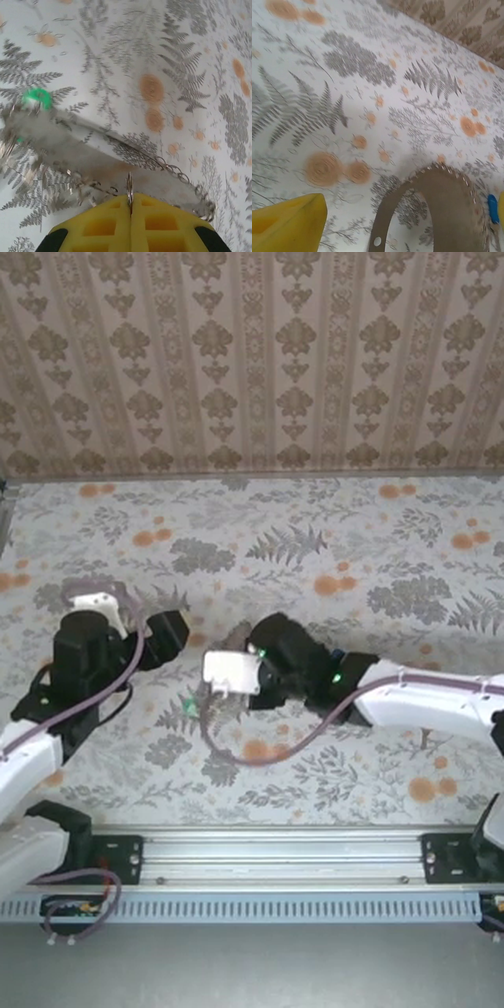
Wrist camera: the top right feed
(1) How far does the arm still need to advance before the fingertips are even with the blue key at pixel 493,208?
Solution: 18.1 centimeters
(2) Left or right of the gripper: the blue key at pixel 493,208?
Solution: right
